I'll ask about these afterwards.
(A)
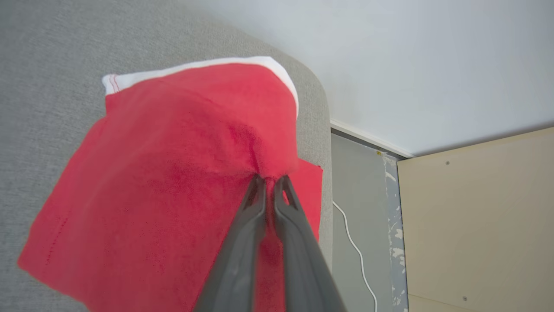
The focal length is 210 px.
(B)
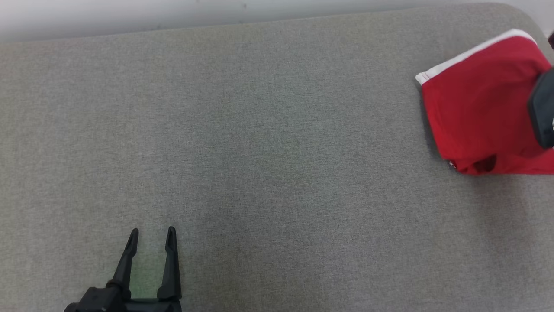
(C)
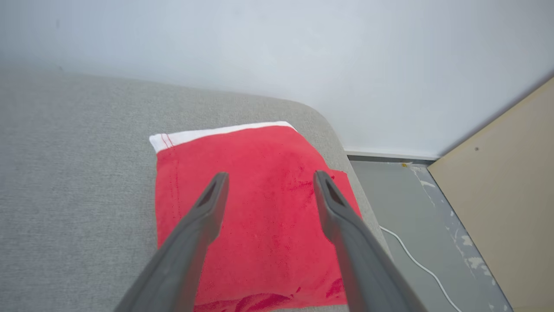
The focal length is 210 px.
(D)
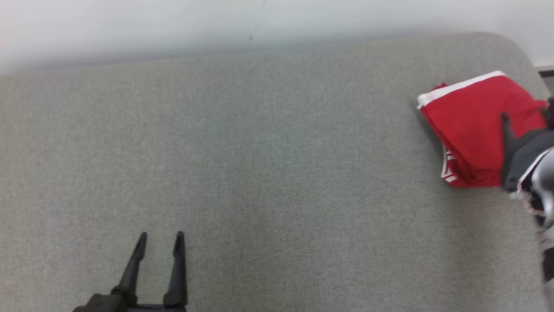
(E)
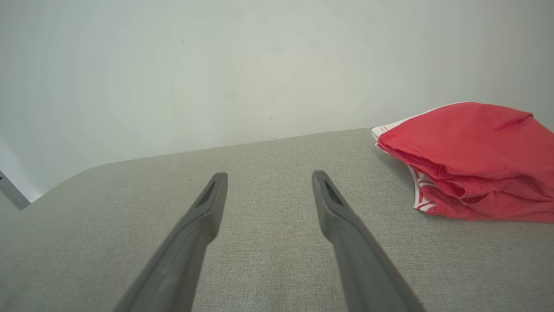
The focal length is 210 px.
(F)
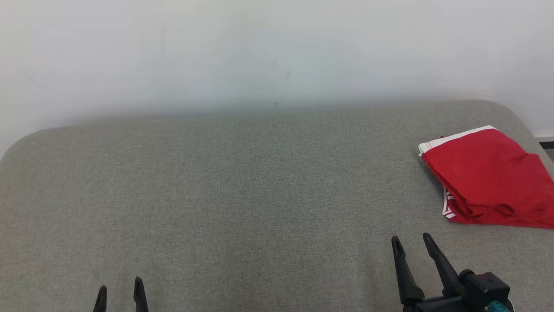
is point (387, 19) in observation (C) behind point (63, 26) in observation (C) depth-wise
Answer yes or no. Yes
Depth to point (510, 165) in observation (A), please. 62.4 cm
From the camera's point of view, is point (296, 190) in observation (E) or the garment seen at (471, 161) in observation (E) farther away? Point (296, 190) in observation (E)
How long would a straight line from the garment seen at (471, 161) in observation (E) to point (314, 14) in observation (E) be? 47.9 cm
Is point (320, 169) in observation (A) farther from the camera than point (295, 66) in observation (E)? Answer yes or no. No
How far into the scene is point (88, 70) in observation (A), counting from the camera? 18.6 cm
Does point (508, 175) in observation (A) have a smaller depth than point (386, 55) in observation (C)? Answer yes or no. No
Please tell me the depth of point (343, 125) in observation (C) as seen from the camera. 65.5 cm
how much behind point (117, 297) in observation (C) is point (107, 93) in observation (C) 12.9 cm
